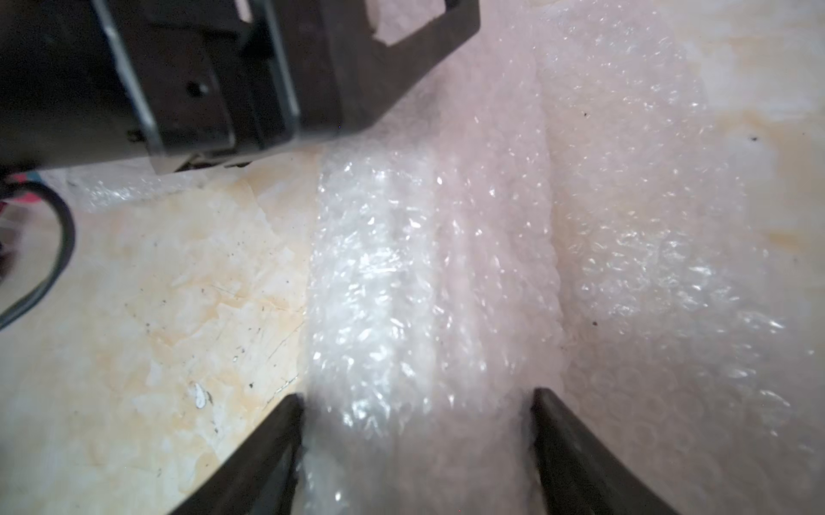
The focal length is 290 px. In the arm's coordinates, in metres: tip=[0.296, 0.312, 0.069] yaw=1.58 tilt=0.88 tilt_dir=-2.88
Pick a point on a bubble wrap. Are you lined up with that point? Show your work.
Bubble wrap: pixel (694, 374)
Going straight down, the gripper lands at: (450, 404)
Gap right in the image ~ 0.106 m
Gap up in the image ~ 0.013 m
Image right, in the arm's axes = (cos(yaw), sin(yaw)) = (cos(1.58), sin(1.58)) = (-0.009, 1.000)
Image up, in the arm's axes = (-sin(yaw), cos(yaw)) = (-1.000, -0.009)
Move = gap right * image right + gap up * image up = 0.106 * (-0.009, 1.000) + 0.013 * (-1.000, -0.009) = (-0.014, 0.106) m
Goal = tip + move = (0.296, 0.312) + (-0.014, 0.106) = (0.282, 0.418) m
Distance to move = sqrt((-0.014)**2 + 0.106**2) = 0.107 m
Lined up (within 0.02 m)? 0.107 >= 0.02, so no
